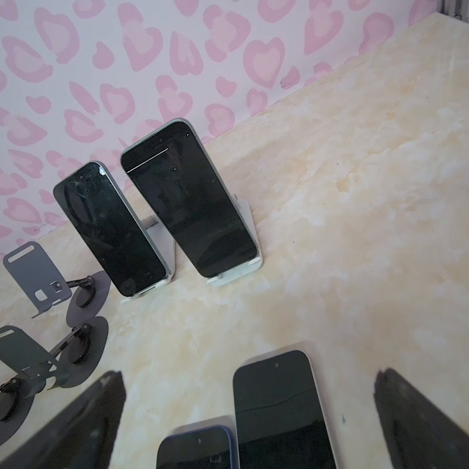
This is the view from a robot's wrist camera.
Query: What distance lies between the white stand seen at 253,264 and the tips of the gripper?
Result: 19.0 cm away.
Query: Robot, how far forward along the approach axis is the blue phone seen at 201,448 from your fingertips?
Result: Estimated 5.4 cm.
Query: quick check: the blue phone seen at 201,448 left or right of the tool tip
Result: That's left.
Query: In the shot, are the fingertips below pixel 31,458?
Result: No.
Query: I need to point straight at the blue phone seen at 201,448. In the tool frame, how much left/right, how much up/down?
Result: The in-plane displacement from the gripper axis to the blue phone seen at 201,448 amounts to 3.7 cm left and 14.7 cm down.
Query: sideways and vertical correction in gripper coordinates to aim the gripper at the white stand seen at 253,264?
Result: Move the gripper 0.6 cm right and 6.5 cm down.
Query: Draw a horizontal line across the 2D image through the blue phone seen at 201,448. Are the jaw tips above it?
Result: Yes.
